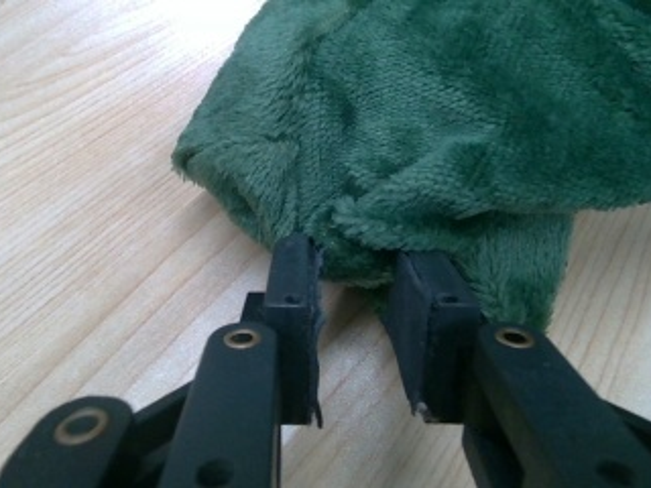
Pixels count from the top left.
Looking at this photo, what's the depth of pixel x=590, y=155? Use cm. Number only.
8.4

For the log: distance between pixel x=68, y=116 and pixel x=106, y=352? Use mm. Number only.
93

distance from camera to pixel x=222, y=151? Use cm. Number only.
9.8

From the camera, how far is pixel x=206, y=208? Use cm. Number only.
14.4

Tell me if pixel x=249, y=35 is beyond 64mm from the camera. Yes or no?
Yes.

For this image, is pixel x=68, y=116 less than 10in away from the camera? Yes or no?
Yes.

